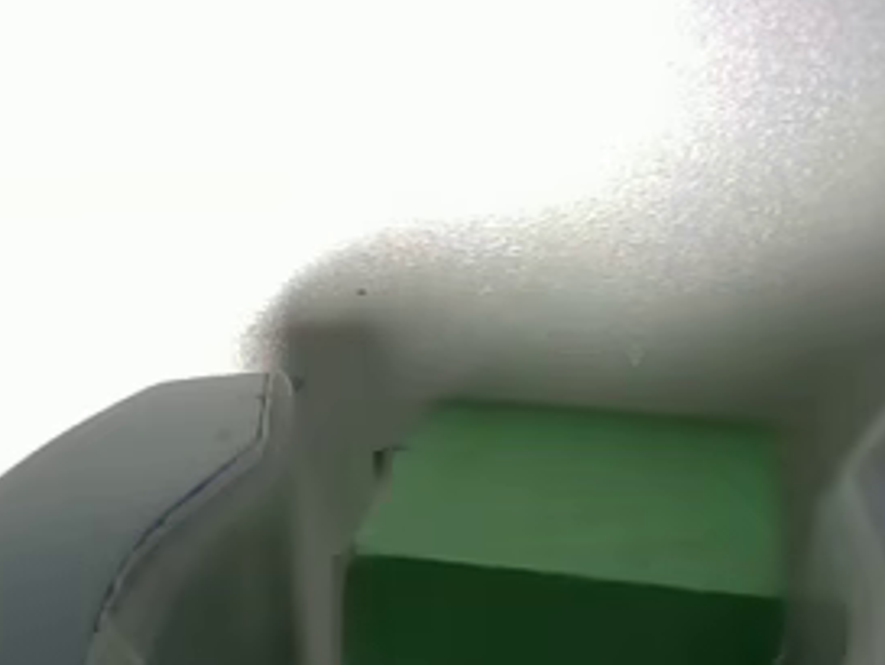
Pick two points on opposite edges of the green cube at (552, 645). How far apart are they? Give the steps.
Physical size ≈ 3.8 cm
Opposite edges: (342, 645), (782, 645)
Size in pixels = 782 − 342 = 440 px
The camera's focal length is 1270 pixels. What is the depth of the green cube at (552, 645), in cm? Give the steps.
Distance = focal length × physical size / size in pixels = 1270 × 3.8 / 440 = 11.0 cm
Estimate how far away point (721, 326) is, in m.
0.135
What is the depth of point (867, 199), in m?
0.126
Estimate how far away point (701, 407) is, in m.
0.139
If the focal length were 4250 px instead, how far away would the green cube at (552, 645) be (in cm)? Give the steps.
Distance = focal length × physical size / size in pixels = 4250 × 3.8 / 440 = 36.7 cm
